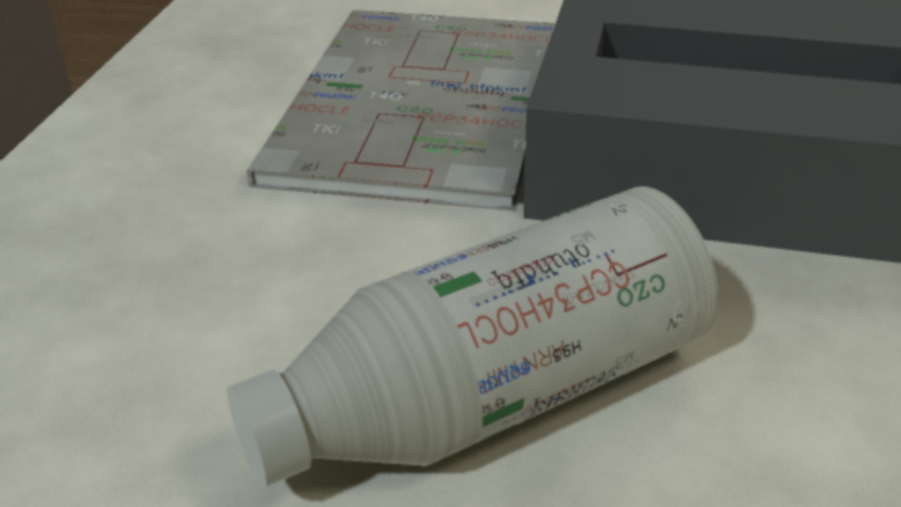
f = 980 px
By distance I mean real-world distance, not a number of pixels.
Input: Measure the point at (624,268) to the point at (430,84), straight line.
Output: Approximately 21 centimeters.
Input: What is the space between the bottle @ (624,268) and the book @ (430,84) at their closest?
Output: Approximately 6 centimeters.
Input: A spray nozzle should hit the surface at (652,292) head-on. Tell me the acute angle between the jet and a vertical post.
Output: Approximately 58°.
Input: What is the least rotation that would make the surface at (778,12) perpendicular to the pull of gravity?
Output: Approximately 0°.
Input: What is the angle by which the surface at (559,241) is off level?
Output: Approximately 1°.
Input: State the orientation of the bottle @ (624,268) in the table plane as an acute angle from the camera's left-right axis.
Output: Approximately 30°.
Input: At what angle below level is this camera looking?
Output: Approximately 38°.
